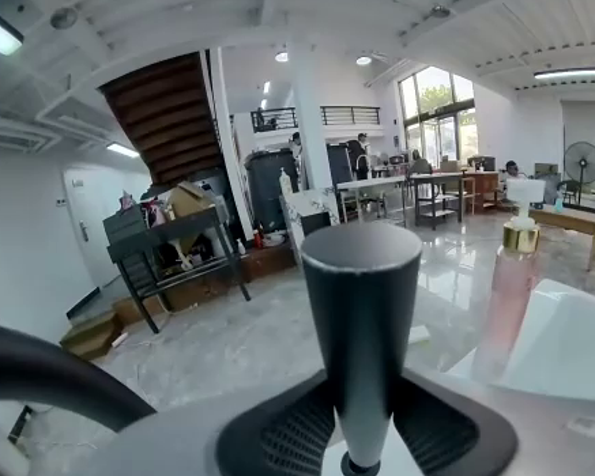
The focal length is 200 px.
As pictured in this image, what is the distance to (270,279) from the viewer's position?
216.4 cm

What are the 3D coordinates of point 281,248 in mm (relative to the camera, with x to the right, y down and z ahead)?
(-176, 107, 2247)

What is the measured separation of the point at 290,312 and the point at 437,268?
1321mm

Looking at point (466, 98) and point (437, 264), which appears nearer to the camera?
point (437, 264)

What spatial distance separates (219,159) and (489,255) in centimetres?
417.7

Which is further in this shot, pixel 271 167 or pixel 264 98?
pixel 264 98

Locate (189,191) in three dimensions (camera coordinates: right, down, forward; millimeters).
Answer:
(-1045, -463, 2003)

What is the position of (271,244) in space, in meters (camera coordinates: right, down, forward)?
(-0.283, 0.064, 2.305)

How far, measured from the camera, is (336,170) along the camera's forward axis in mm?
2560

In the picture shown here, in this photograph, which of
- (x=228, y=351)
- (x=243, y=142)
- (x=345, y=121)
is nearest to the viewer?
(x=228, y=351)

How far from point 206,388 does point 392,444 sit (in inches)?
47.58

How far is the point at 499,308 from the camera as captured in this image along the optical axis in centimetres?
14.1

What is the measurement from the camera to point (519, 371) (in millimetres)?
144

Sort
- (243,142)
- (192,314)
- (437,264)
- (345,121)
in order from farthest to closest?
(345,121) > (243,142) > (192,314) > (437,264)

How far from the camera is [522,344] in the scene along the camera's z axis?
0.17m

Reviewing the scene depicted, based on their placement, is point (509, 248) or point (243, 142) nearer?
point (509, 248)

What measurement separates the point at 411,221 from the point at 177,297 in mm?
3330

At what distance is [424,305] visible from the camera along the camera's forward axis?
1.13m

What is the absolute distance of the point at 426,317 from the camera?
1018mm

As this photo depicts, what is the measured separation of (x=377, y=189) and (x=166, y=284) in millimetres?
2384

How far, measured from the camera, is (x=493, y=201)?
113.84 inches

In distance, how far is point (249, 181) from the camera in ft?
8.12

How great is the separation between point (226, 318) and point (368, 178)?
7.564 ft
